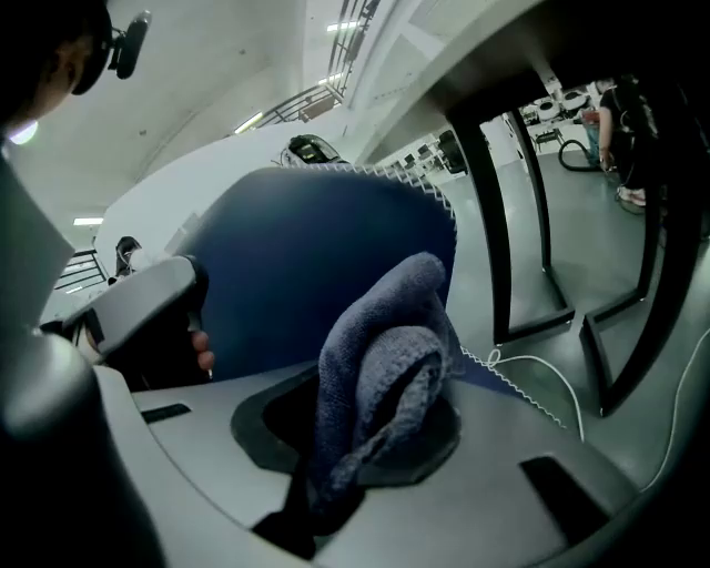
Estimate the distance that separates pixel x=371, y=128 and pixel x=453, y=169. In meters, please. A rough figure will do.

3.6 meters.

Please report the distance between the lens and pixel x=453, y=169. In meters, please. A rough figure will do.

2.7 meters.

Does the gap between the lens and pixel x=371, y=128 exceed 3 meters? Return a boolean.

True

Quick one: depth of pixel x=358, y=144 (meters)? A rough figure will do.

4.4 meters.

